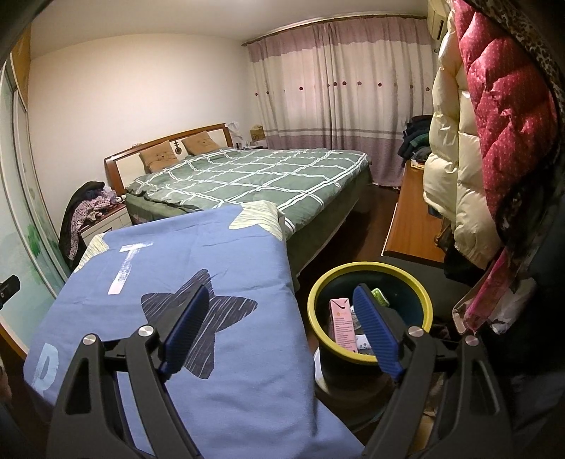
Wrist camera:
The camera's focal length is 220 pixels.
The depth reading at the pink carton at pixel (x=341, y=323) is 14.3 inches.
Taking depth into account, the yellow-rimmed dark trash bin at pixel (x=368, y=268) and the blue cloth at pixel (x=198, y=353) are 14.0 inches apart.
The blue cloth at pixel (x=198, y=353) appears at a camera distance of 9.4 inches.
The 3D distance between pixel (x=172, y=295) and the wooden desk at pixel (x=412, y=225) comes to 33.5 inches.
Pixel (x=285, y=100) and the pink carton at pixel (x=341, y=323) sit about 132.5 inches from each other.
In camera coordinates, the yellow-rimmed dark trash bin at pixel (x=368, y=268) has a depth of 16.7 inches.
